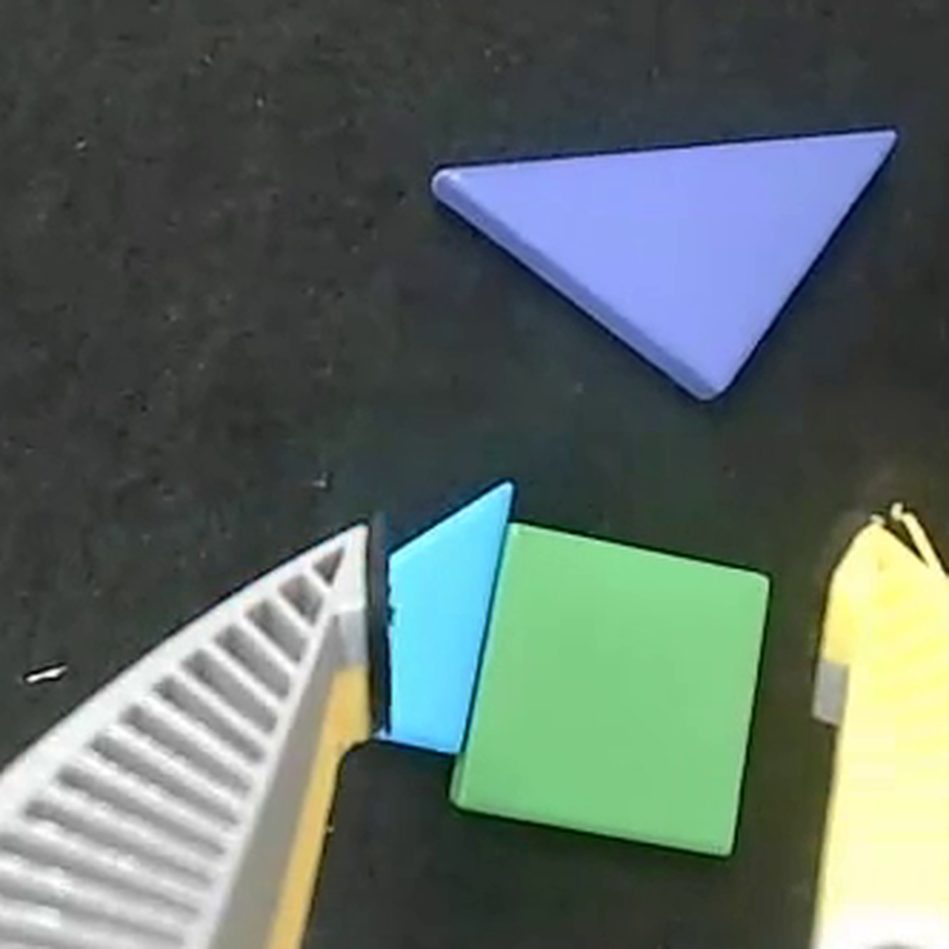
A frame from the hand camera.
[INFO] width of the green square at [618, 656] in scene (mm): 34
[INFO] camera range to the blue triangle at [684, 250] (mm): 171
